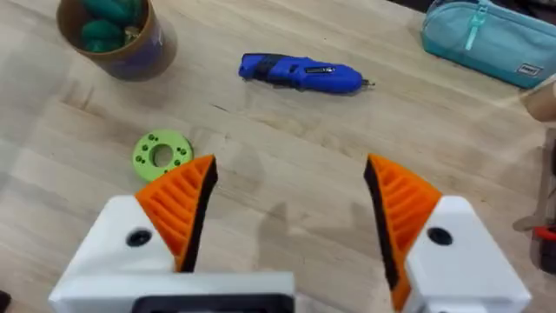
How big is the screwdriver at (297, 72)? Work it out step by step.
True size: about 22.8 cm
Edge pixels: (241, 65), (369, 81)
Apparent size = sqrt((369 - 241)^2 + (81 - 65)^2) = 129 px
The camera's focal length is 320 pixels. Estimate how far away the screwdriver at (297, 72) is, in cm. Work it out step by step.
Depth = focal length * true size / apparent size = 320 * 22.8 / 129 = 56.6 cm
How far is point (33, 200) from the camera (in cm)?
50.3
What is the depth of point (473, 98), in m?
0.576
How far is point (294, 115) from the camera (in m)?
0.552
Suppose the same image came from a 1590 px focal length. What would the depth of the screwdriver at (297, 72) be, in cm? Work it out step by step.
Depth = focal length * true size / apparent size = 1590 * 22.8 / 129 = 281.0 cm
